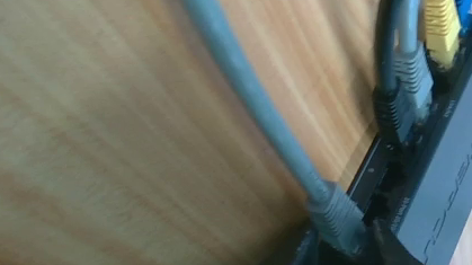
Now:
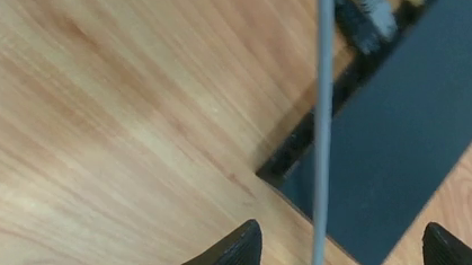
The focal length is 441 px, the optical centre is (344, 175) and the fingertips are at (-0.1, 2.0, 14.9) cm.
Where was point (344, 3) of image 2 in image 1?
[396, 88]
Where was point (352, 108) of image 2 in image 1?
[400, 234]
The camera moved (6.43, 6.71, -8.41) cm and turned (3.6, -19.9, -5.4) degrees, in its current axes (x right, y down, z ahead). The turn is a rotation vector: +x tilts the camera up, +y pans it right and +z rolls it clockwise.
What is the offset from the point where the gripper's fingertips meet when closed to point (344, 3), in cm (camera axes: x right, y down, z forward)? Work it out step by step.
Same point in image 1: (396, 88)
Lens distortion: small
With the camera's turn undone = (396, 88) rotated by (-3.6, 19.9, 5.4) degrees = (571, 122)
Disparity in x = 571 − 344 = 227 px
Pixels from centre = 571 − 344 = 227 px
Depth = (focal length × move right − pixels from centre × move ahead) / disparity = (441 × 6.43 − 227 × (-8.41)) / 227 = (2835.63 − (-1909.07)) / 227 = 4744.7 / 227 = 20.9 cm
Right of the camera = (x − centre x) × depth / focal length = (344 − 344) × 20.9 / 441 = 0.0 cm
Down from the camera = (y − centre y) × depth / focal length = (3 − 175) × 20.9 / 441 = -8.2 cm
Offset = (right, down, depth) − fingertips = (0.0, -8.2, 20.9) − (-0.1, 2.0, 14.9) = (0.1, -10.2, 6.0) cm
Between the fingers? no
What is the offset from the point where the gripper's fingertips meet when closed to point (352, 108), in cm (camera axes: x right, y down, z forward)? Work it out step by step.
Same point in image 1: (400, 234)
Lens distortion: small
With the camera's turn undone = (400, 234) rotated by (-3.6, 19.9, 5.4) degrees = (563, 285)
Disparity in x = 563 − 352 = 211 px
Pixels from centre = 563 − 344 = 219 px
Depth = (focal length × move right − pixels from centre × move ahead) / disparity = (441 × 6.43 − 219 × (-8.41)) / 211 = (2835.63 − (-1841.79)) / 211 = 4677.42 / 211 = 22.2 cm
Right of the camera = (x − centre x) × depth / focal length = (352 − 344) × 22.2 / 441 = 0.4 cm
Down from the camera = (y − centre y) × depth / focal length = (108 − 175) × 22.2 / 441 = -3.4 cm
Offset = (right, down, depth) − fingertips = (0.4, -3.4, 22.2) − (-0.1, 2.0, 14.9) = (0.5, -5.4, 7.3) cm
Between the fingers? no
